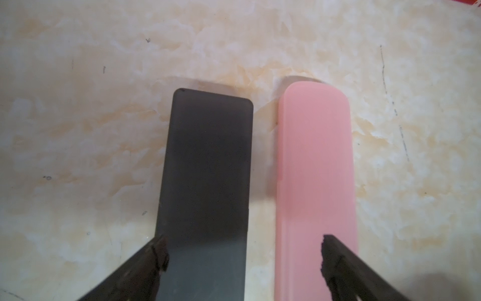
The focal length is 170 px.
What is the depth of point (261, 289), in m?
0.149
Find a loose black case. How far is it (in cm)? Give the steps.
Pixel: (208, 169)
Edge pixels: (160, 194), (248, 199)
Size in pixels = √((248 − 160)² + (199 − 194)²) = 88 px
Real size ≈ 6.7 cm
Depth = focal length × real size ÷ size in pixels = 170 × 6.7 ÷ 88 = 12.9 cm
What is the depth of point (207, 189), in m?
0.130
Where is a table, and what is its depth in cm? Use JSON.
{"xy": [78, 104], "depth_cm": 14.4}
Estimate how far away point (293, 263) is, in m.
0.143
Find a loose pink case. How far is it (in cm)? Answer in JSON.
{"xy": [315, 169], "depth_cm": 16.0}
